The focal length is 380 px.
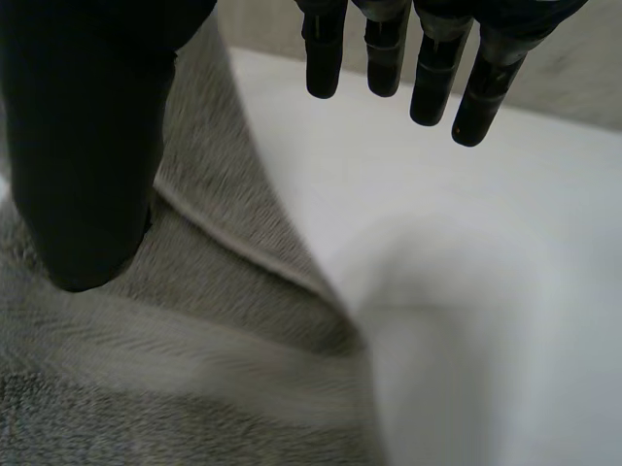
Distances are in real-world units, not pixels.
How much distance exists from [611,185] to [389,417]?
365 millimetres

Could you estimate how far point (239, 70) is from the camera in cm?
69.8

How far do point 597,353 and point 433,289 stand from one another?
9.1 cm

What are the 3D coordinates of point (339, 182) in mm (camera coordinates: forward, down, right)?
(356, -44, 30)

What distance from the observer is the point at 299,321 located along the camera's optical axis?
0.215 metres

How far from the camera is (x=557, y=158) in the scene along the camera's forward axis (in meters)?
0.433

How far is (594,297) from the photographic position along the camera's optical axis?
24.4cm

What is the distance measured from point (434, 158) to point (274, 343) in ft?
0.956

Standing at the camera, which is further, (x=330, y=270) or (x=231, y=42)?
(x=231, y=42)

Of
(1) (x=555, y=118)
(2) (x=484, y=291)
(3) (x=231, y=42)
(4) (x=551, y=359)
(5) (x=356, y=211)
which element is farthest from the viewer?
(3) (x=231, y=42)

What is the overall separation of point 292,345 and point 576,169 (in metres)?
0.384

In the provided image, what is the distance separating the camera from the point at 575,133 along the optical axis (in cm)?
51.9

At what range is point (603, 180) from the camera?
39.1 centimetres

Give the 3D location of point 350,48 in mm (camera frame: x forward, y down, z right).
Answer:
(720, -344, 81)

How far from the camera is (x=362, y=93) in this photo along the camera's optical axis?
60.9cm

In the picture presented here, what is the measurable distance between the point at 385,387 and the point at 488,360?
60 millimetres

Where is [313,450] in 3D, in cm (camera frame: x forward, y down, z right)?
(16.0, 9.3, 0.2)

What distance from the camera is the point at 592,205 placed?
343 mm

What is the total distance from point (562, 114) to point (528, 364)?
509 millimetres

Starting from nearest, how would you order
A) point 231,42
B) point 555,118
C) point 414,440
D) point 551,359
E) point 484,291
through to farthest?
1. point 414,440
2. point 551,359
3. point 484,291
4. point 555,118
5. point 231,42

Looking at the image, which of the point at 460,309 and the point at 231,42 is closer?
the point at 460,309

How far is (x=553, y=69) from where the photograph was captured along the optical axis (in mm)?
545
